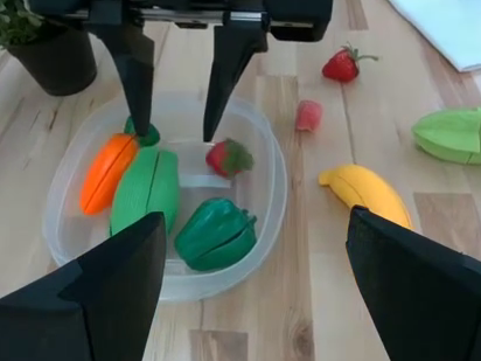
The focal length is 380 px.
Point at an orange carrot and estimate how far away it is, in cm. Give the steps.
Location: (114, 157)
Edge pixels: (87, 213), (125, 134)
Apparent size = √((125 − 87)² + (213 − 134)²) = 88 px
True size ≈ 7.0 cm
Depth = focal length × true size ÷ apparent size = 380 × 7.0 ÷ 88 = 30.2 cm
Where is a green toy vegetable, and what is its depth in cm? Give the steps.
Location: (216, 238)
Edge pixels: (195, 269), (238, 208)
Apparent size = √((238 − 195)² + (269 − 208)²) = 75 px
True size ≈ 5.1 cm
Depth = focal length × true size ÷ apparent size = 380 × 5.1 ÷ 75 = 25.8 cm
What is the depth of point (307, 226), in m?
0.300
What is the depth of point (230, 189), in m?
0.322
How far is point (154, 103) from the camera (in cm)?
35.1
